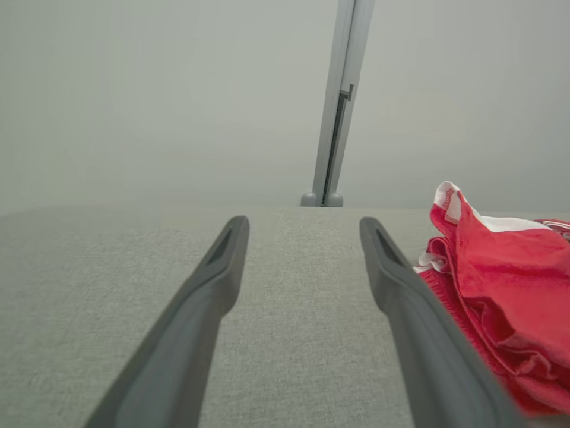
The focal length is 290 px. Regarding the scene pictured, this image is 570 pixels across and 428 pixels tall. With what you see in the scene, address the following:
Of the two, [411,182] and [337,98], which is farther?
[411,182]

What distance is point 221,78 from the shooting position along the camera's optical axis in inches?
24.30

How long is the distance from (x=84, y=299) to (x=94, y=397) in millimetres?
96

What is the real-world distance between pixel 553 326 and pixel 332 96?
57.9 centimetres

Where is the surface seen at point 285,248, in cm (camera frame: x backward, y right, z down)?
(-33.5, 0.1, 3.9)

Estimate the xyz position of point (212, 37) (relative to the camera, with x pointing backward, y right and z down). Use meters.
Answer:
(-0.576, -0.141, -0.349)

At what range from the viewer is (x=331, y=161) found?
0.73 meters

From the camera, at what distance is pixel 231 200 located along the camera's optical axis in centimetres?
77.1

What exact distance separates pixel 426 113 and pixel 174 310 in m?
0.74

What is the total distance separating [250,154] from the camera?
70.8 cm

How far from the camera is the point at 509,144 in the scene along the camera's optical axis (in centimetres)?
71.0

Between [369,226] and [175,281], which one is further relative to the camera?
[175,281]

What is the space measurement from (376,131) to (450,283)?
1.711 ft

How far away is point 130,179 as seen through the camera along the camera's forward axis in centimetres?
73.4

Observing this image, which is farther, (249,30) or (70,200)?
(70,200)

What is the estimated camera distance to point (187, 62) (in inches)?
23.59

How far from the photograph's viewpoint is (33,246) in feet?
1.08
